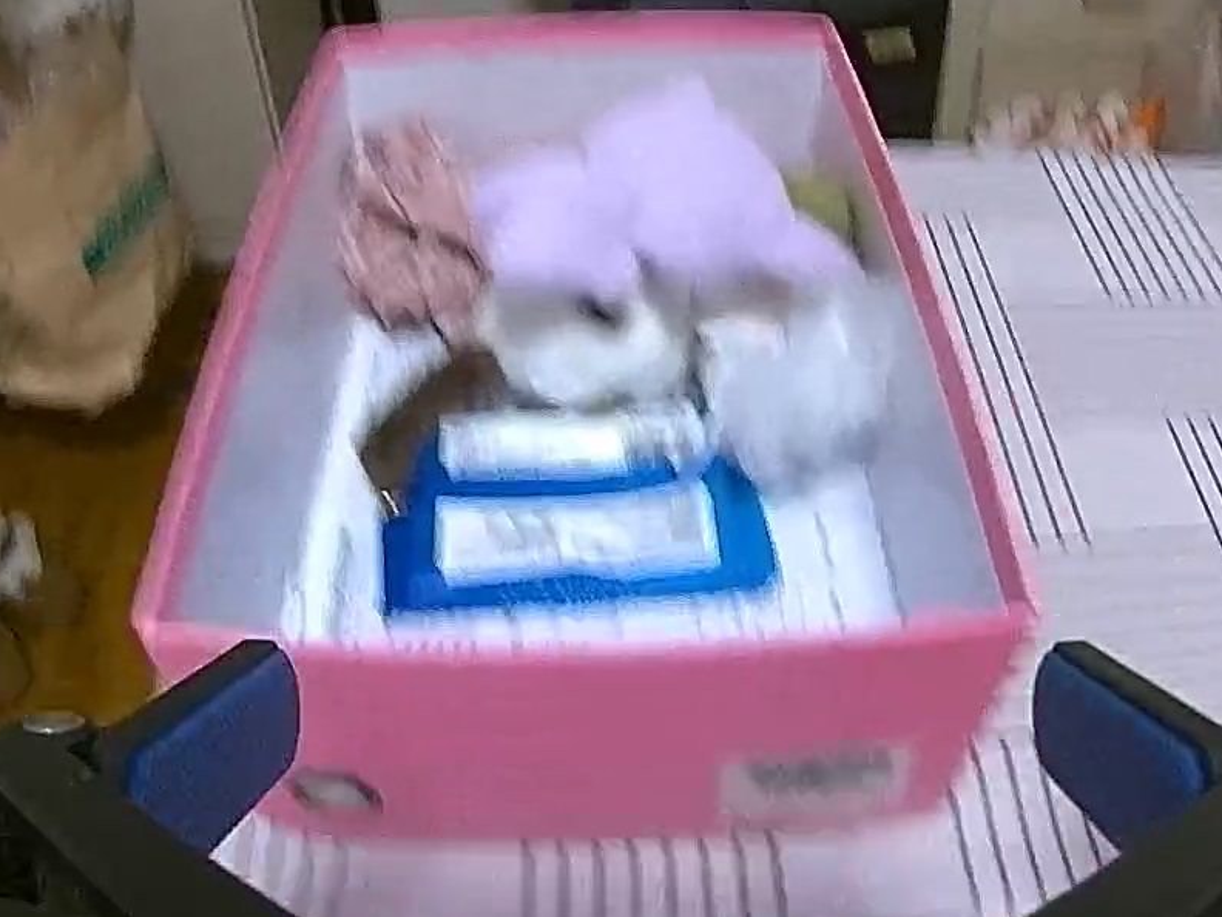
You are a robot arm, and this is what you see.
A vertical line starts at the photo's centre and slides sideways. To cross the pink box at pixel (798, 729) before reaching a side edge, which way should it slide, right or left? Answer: right
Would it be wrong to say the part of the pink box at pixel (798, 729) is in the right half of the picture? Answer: no
